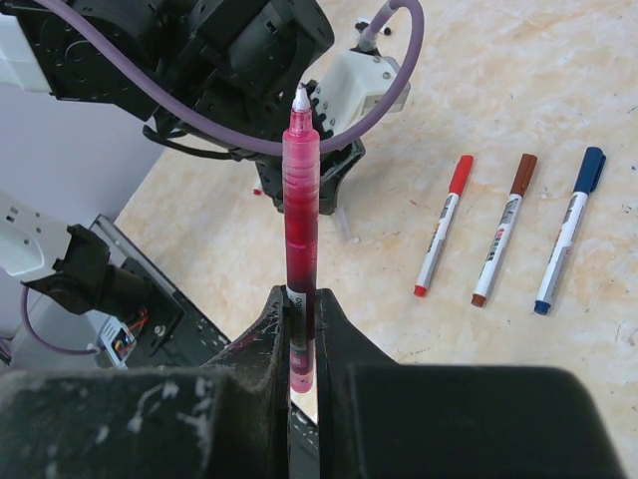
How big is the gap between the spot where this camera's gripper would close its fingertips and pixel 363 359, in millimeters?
67

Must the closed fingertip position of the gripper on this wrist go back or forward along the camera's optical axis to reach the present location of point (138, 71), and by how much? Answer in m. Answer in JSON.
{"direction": "forward", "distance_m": 0.066}

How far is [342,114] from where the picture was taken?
29.9 cm

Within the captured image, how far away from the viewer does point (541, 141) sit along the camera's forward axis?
1.121 feet

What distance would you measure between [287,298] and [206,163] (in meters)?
0.559

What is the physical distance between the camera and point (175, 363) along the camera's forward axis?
0.462m

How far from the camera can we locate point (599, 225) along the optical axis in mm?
288

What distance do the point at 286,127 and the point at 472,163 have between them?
0.592ft

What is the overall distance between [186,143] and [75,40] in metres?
0.509

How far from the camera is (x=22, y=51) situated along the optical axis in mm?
221

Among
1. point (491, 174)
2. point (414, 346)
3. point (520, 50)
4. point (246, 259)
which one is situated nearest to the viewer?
point (414, 346)

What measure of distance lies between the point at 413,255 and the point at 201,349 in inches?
10.45

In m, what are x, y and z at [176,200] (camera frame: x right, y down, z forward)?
(-0.233, -0.070, 0.641)

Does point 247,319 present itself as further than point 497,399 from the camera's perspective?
Yes

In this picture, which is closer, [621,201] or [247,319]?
[621,201]

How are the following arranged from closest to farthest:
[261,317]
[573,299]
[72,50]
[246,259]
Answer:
[261,317] < [72,50] < [573,299] < [246,259]

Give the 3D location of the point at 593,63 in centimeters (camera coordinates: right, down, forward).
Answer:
(24.8, -16.2, 34.8)

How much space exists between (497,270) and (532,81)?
19.9 cm

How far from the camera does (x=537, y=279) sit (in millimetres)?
295

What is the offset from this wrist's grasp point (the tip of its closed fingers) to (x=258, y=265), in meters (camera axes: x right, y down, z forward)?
(-0.068, 0.008, 0.317)

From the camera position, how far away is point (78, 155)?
2.332ft

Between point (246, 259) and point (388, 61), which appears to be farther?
point (246, 259)

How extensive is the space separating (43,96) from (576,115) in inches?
30.12

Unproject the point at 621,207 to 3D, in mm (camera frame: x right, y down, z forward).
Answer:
(224, -26, 285)

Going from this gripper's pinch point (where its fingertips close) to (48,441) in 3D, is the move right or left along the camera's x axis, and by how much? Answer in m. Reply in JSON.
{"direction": "left", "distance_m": 0.018}

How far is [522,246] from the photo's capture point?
31.1cm

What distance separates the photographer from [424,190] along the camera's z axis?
38.6 centimetres
